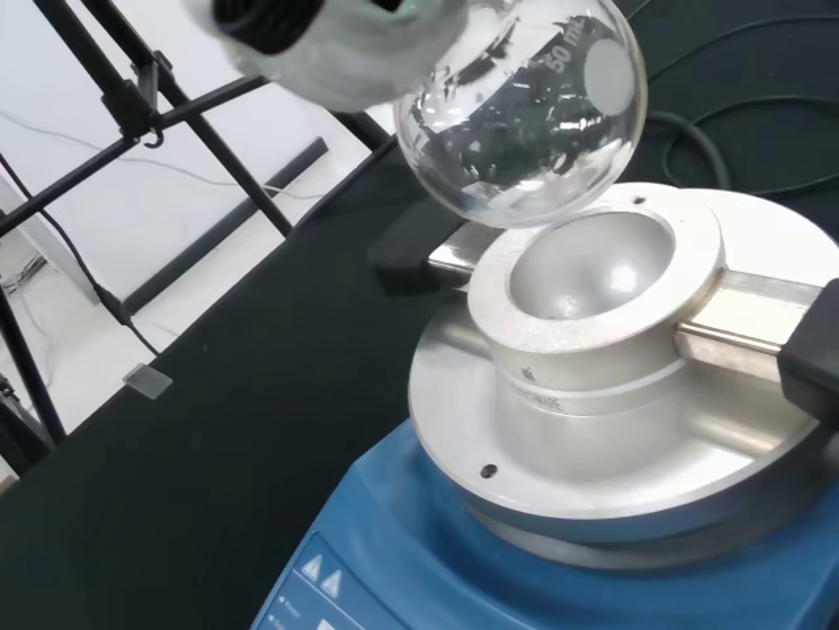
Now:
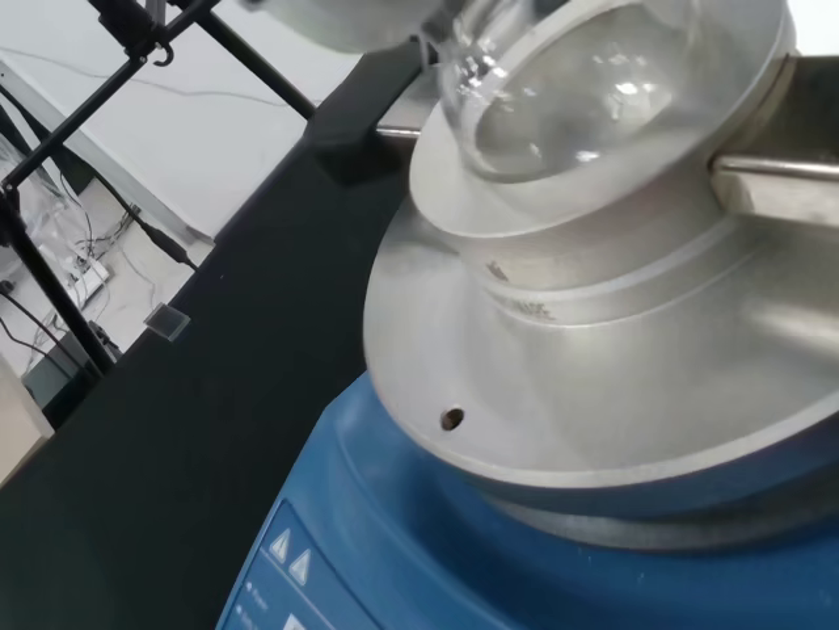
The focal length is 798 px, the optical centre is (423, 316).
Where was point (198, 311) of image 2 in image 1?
[181, 374]
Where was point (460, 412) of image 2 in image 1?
[494, 467]
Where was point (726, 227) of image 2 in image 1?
[678, 364]
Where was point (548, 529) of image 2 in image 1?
[544, 554]
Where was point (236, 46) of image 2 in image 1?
[207, 134]
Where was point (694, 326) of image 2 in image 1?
[655, 422]
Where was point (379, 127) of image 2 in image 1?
[430, 260]
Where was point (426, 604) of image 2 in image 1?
[448, 606]
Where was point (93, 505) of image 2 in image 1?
[77, 541]
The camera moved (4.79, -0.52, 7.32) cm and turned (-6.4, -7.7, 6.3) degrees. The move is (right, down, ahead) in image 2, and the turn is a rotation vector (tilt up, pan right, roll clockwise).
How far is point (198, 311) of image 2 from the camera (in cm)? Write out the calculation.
Match in image 1: (181, 374)
Lens distortion: small
Corrected for the turn = (181, 374) rotated by (6.4, 7.7, -6.3) degrees = (297, 304)
Parallax in x = 297 - 198 = 99 px
Pixels from centre = 297 - 423 = -126 px
Depth = (focal length · move right - pixels from centre · move ahead) / parallax = (798 · 4.79 - (-126) · 7.32) / 99 = (3822.42 - (-922.32)) / 99 = 4744.74 / 99 = 47.9 cm
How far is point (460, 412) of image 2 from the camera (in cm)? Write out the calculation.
Match in image 1: (494, 467)
Lens distortion: small
Corrected for the turn = (494, 467) rotated by (6.4, 7.7, -6.3) degrees = (614, 364)
Parallax in x = 614 - 460 = 154 px
Pixels from centre = 614 - 423 = 191 px
Depth = (focal length · move right - pixels from centre · move ahead) / parallax = (798 · 4.79 - 191 · 7.32) / 154 = (3822.42 - 1398.12) / 154 = 2424.3 / 154 = 15.7 cm
